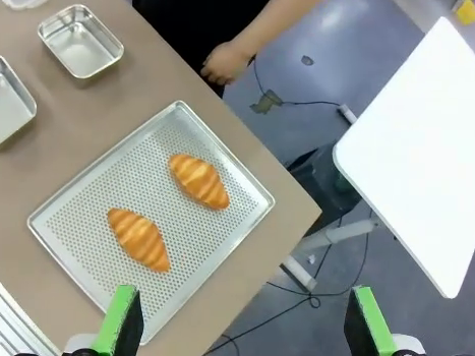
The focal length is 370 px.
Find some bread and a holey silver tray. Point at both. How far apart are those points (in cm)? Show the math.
Bread: at (138, 235), depth ≈ 61.6 cm
Holey silver tray: at (129, 178), depth ≈ 68.4 cm
Offset across the image ≈ 10.7 cm
Depth offset = 68.4 − 61.6 = 6.8 cm
Straight-line distance = √(offset across the image² + depth offset²) = √(10.7² + 6.8²) = 12.7 cm
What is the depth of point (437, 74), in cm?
124.6
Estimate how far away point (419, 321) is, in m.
1.995
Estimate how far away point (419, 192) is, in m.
1.000
